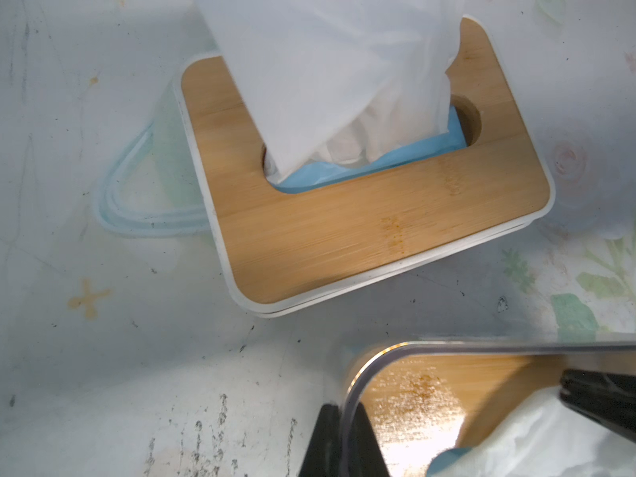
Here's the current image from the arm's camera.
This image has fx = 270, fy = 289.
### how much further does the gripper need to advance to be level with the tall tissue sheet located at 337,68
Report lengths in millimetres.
10 mm

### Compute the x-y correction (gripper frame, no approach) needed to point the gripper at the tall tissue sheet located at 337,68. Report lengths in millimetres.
left 2 mm, up 96 mm

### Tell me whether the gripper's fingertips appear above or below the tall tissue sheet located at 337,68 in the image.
below

